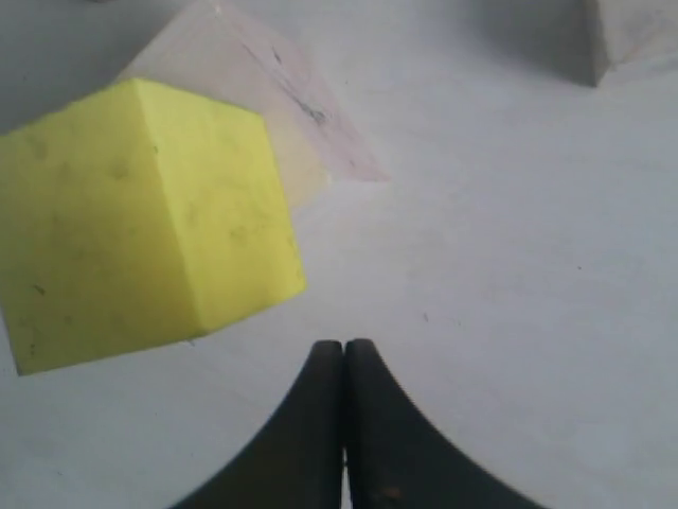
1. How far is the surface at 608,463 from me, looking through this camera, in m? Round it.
It's roughly 0.22 meters from the lens.
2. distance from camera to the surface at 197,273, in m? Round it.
The depth is 0.12 meters.
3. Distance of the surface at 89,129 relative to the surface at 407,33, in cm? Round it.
About 16 centimeters, straight-line.
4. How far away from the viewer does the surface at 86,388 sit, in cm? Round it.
The depth is 32 centimeters.
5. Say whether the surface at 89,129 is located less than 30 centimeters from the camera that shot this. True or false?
true
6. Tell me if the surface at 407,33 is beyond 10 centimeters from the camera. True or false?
true
